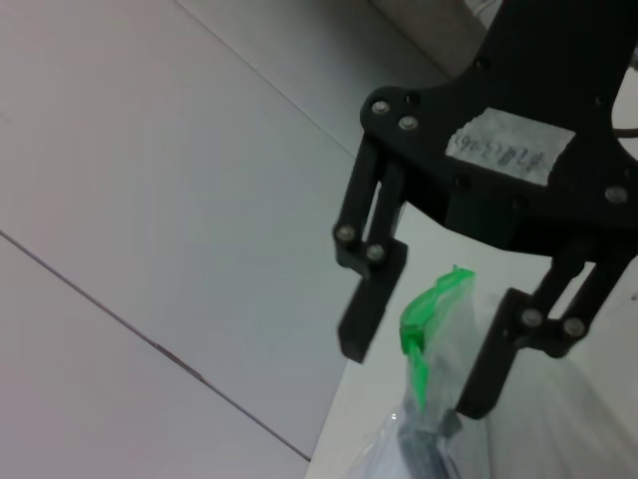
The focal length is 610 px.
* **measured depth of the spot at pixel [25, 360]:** 0.448 m
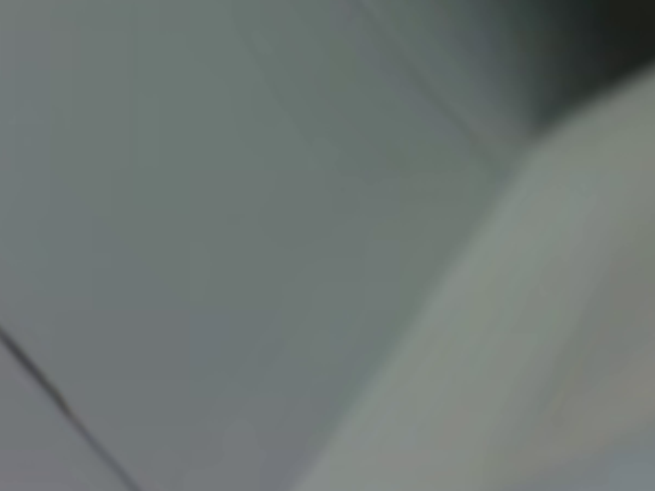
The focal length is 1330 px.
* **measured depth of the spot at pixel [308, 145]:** 0.832 m
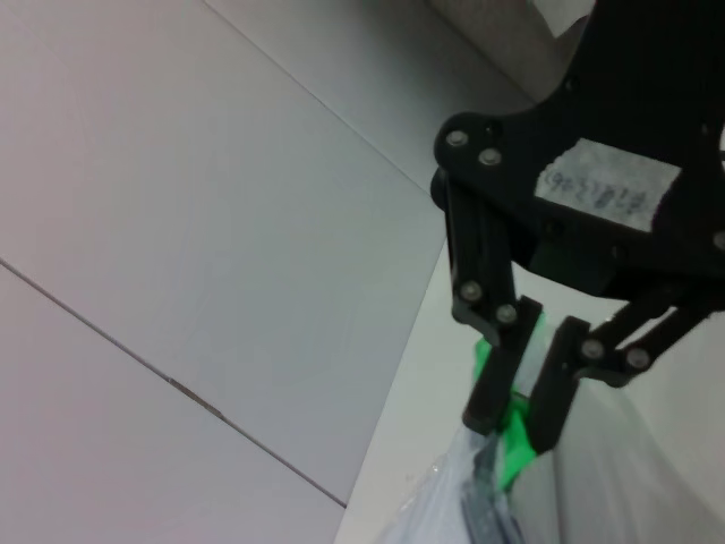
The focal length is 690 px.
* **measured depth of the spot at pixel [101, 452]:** 0.460 m
